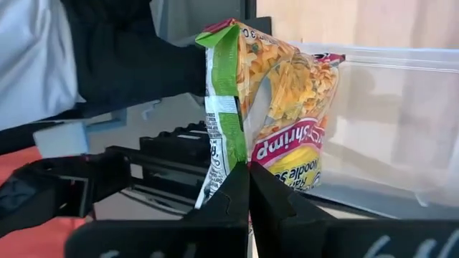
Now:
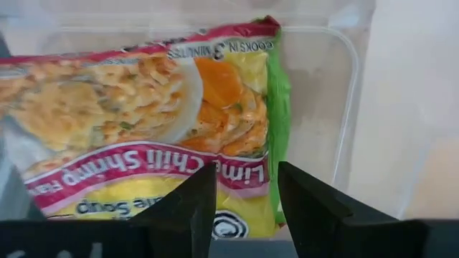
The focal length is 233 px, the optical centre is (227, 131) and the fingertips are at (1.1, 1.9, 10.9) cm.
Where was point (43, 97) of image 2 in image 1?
[289, 67]
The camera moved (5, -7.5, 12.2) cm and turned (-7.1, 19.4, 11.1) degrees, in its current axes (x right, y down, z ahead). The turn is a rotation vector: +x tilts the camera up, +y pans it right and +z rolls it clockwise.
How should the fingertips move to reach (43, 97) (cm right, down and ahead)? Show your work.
Match in image 1: (289, 67)
Lens distortion: small
With the camera's turn undone = (289, 67) rotated by (7.1, -19.4, -11.1) degrees = (193, 33)
Parallax in x = 193 - 43 = 150 px
Pixels from centre = 193 - 227 = -34 px
Depth = (focal length * move right - pixels from centre * move ahead) / parallax = (233 * 5 - (-34) * 12.2) / 150 = (1165 - (-414.8)) / 150 = 1579.8 / 150 = 10.5 cm
Right of the camera = (x - centre x) * depth / focal length = (43 - 227) * 10.5 / 233 = -8.3 cm
Down from the camera = (y - centre y) * depth / focal length = (97 - 131) * 10.5 / 233 = -1.5 cm
From the fingertips = (right, down, depth) - fingertips = (-8.3, -1.5, 10.5) - (1.1, 1.9, 10.9) = (-9.4, -3.4, -0.4) cm
Between the fingers? no
